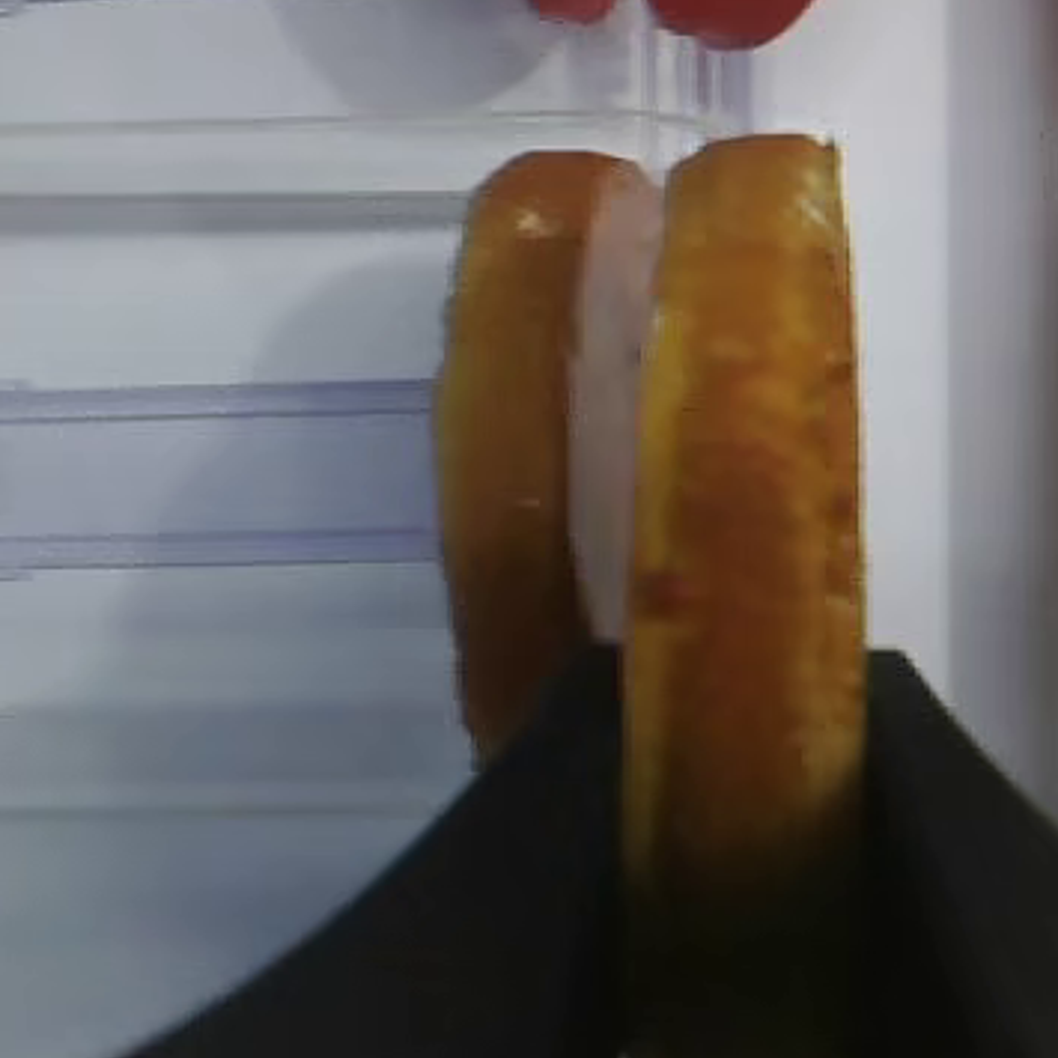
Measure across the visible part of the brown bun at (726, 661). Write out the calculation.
True size ≈ 1.6 cm
Endpoints: (628, 661), (863, 663)
Size in pixels = √((863 − 628)² + (663 − 661)²) = 235 px
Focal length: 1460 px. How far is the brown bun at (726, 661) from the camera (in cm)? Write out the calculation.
Depth = focal length × true size ÷ size in pixels = 1460 × 1.6 ÷ 235 = 9.9 cm
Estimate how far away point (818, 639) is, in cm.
9.8
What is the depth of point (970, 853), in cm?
8.4
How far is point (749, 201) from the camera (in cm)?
11.6
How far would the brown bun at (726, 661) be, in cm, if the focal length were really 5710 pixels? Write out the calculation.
Depth = focal length × true size ÷ size in pixels = 5710 × 1.6 ÷ 235 = 38.9 cm
